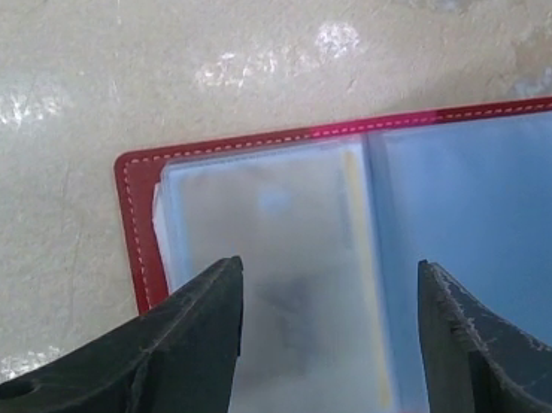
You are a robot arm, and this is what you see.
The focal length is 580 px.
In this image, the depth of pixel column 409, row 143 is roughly 17 centimeters.
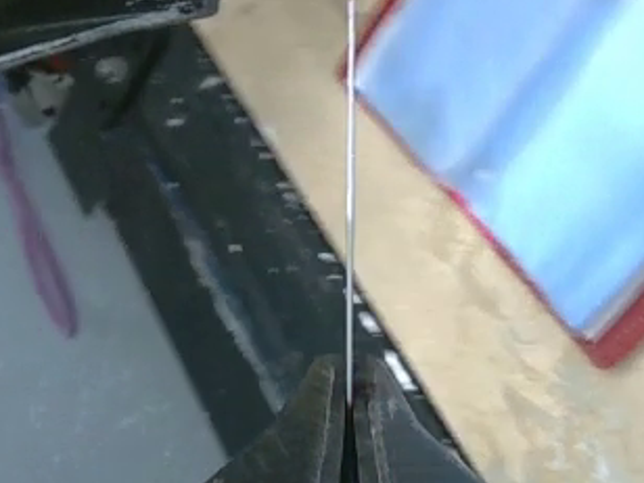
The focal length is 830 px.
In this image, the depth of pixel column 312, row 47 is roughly 35 centimeters.
